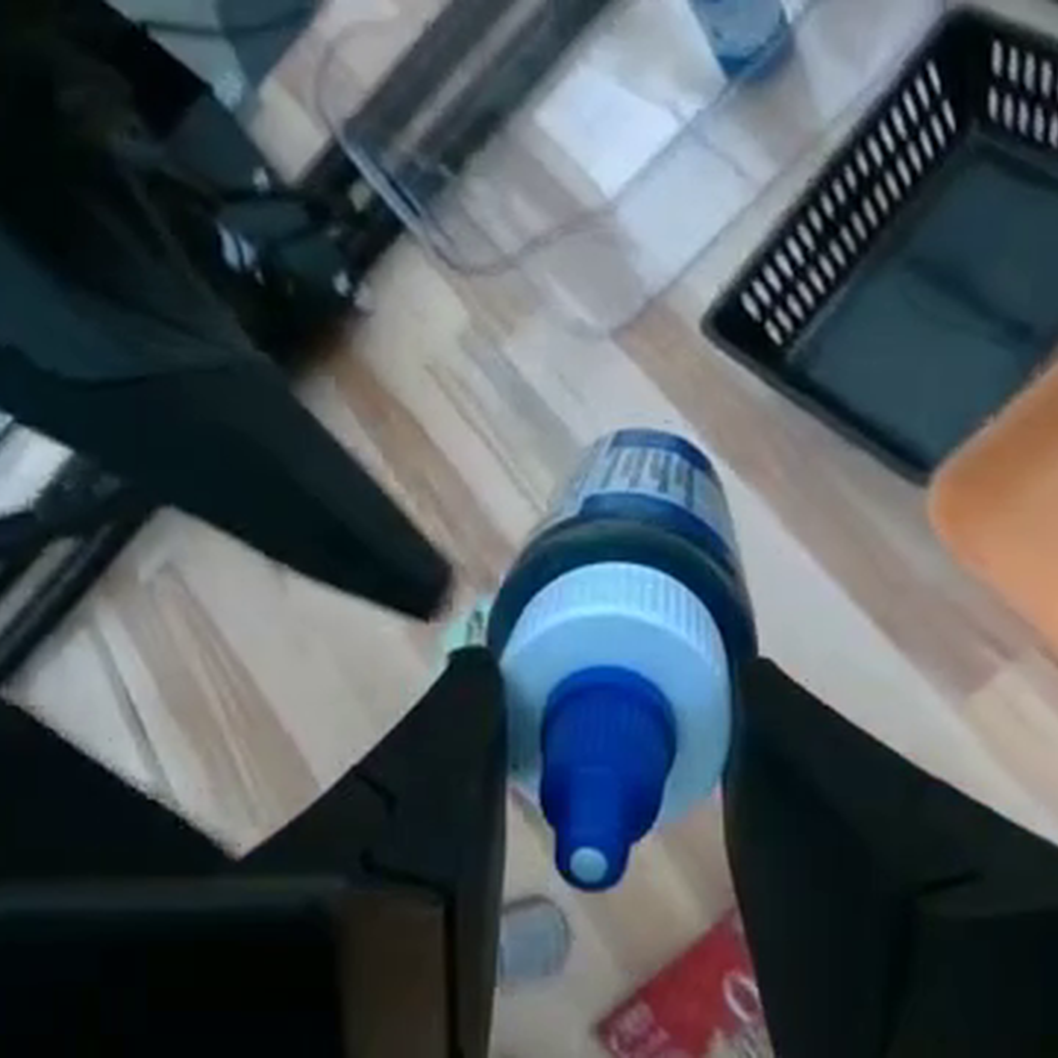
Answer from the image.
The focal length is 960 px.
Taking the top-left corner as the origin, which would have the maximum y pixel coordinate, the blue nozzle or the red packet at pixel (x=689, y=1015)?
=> the red packet
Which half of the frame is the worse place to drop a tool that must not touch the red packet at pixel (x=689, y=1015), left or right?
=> right
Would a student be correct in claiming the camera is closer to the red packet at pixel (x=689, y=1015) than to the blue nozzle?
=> no
